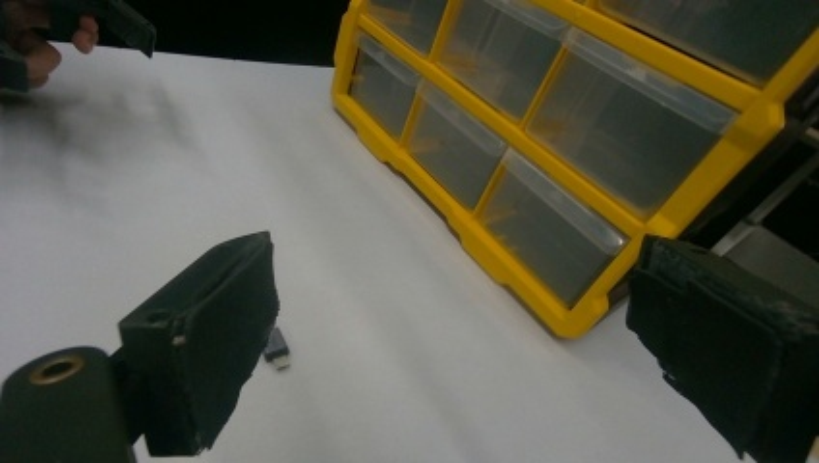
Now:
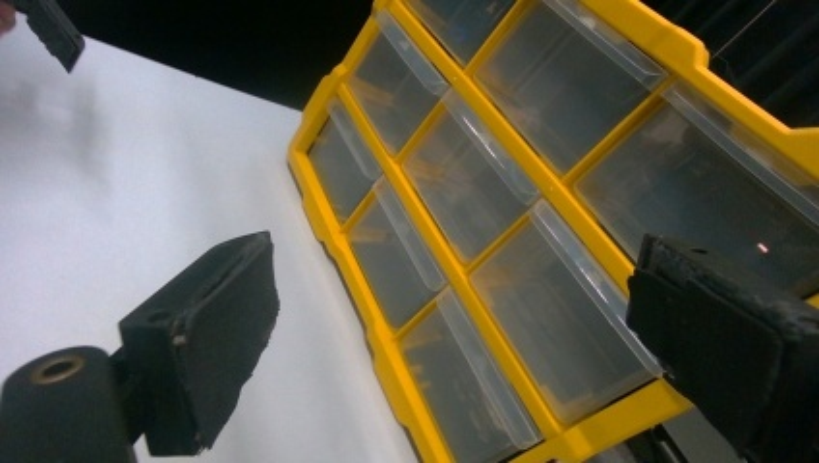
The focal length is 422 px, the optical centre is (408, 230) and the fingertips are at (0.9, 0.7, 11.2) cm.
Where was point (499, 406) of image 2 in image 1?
[583, 227]
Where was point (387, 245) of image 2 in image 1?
[443, 152]
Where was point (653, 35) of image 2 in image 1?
out of view
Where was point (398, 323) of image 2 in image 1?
[473, 202]
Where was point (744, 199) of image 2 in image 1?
out of view
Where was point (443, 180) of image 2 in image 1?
[477, 70]
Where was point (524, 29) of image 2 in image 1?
out of view
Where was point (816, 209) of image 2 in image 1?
out of view
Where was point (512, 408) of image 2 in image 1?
[596, 224]
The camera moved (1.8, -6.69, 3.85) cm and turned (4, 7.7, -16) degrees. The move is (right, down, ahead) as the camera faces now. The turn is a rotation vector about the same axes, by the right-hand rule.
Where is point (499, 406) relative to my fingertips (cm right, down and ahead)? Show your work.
Same point in image 1: (583, 227)
Lens distortion: small
Corrected for the turn = (583, 227) rotated by (-4, -7.7, 16) degrees = (511, 295)
Shift in y = 295 - 406 = -111 px
Pixels from centre = 295 - 230 = 65 px
Depth = (focal length * move down - pixels from centre * move ahead) / shift = (422 * (-6.69) - 65 * 3.85) / (-111) = (-2823.18 - 250.25) / (-111) = -3073.43 / (-111) = 27.7 cm
Right of the camera = (x - centre x) * depth / focal length = (499 - 408) * 27.7 / 422 = 6.0 cm
Down from the camera = (y - centre y) * depth / focal length = (406 - 230) * 27.7 / 422 = 11.6 cm
Offset = (right, down, depth) - fingertips = (6.0, 11.6, 27.7) - (0.9, 0.7, 11.2) = (5.1, 10.9, 16.5) cm
Would the fingertips close on that exact spot? no
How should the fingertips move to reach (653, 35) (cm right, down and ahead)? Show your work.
Same point in image 1: out of view, so can't triangulate
Depth by eye: about 22.5 cm
Right of the camera: about 13.2 cm
Down from the camera: about -10.6 cm
Offset = (right, down, depth) - fingertips = (13.2, -10.6, 22.5) - (0.9, 0.7, 11.2) = (12.3, -11.3, 11.3) cm
Would the fingertips close on that exact spot? no
